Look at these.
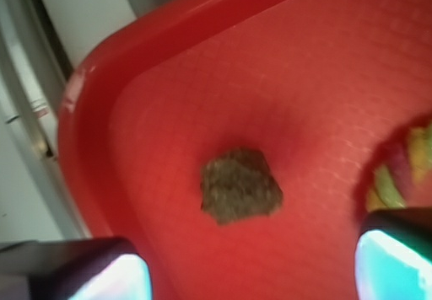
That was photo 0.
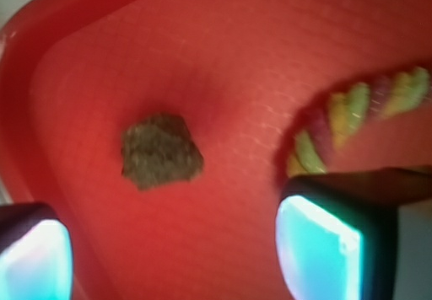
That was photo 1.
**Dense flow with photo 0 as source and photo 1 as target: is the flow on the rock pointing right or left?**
left

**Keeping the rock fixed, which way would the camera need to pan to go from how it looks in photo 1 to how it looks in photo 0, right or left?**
left

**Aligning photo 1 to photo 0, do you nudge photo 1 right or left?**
right

